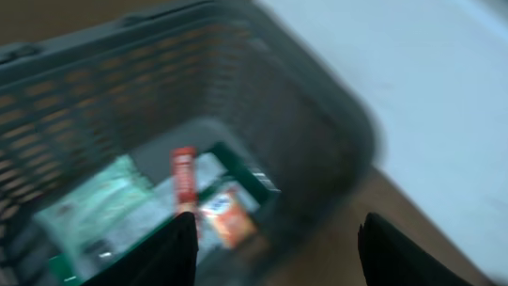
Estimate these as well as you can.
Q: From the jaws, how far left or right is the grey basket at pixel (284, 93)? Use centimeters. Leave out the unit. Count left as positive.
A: -1.0
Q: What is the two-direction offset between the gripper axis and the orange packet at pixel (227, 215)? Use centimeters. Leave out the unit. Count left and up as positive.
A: (7.5, -26.1)
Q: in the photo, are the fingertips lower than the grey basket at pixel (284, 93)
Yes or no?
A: yes
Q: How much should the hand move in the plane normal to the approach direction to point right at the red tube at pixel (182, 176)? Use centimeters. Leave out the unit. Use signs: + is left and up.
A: (15.3, -22.6)
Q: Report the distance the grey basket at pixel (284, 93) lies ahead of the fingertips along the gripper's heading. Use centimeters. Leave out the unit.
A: 33.7
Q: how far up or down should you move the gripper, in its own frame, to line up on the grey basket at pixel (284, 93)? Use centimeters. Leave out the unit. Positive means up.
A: -8.3
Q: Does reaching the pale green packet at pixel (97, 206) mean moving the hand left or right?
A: left
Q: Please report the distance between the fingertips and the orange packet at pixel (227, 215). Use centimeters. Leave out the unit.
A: 39.3
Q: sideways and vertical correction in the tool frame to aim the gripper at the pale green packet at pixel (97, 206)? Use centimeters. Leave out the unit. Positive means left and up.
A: (25.6, -22.6)
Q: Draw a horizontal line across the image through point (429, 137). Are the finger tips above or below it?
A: below
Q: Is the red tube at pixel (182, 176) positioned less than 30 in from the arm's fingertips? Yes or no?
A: yes
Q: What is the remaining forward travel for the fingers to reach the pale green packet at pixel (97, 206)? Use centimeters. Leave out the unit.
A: 26.2
